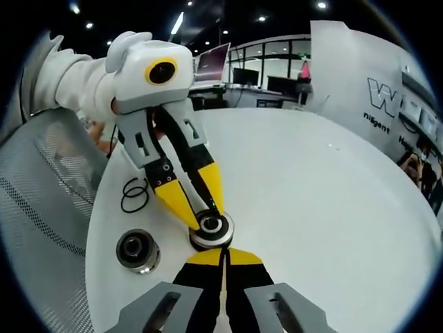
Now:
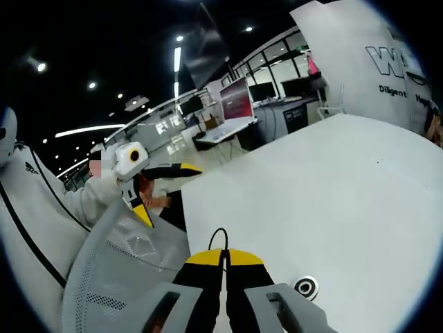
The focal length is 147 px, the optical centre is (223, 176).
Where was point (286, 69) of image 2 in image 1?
[279, 67]
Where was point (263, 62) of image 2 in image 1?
[259, 54]
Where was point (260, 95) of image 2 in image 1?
[242, 79]
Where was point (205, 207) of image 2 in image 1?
hidden
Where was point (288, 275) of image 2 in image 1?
hidden
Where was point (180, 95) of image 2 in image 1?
hidden
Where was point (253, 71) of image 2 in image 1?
[246, 59]
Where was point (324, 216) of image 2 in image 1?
[259, 166]
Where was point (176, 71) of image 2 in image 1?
[172, 33]
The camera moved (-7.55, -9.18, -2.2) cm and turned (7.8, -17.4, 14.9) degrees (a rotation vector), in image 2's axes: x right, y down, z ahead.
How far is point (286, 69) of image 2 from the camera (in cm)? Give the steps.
In image 1: (279, 67)
Lens distortion: too large to triangulate
Estimated depth ≈ 264.3 cm
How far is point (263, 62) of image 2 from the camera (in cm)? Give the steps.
In image 1: (259, 54)
Lens distortion: too large to triangulate
Estimated depth ≈ 313.5 cm
